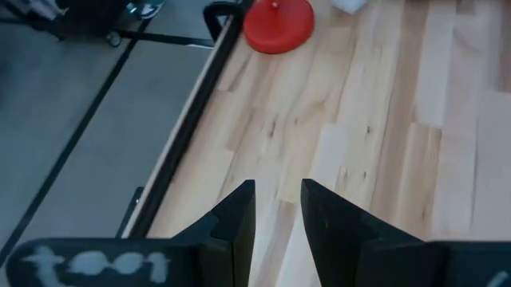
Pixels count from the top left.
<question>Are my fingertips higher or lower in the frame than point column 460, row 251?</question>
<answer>The fingertips are higher in the frame.</answer>
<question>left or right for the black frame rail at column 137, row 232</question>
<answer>Looks like left.</answer>
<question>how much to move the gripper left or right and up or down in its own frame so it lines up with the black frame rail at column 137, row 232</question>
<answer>The gripper should go 8.2 inches to the left and 8.8 inches down.</answer>
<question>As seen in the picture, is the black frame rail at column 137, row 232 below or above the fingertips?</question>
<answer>The black frame rail at column 137, row 232 appears below the fingertips in the picture.</answer>
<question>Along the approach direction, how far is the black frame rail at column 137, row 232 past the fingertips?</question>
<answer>10.0 inches along the approach axis.</answer>
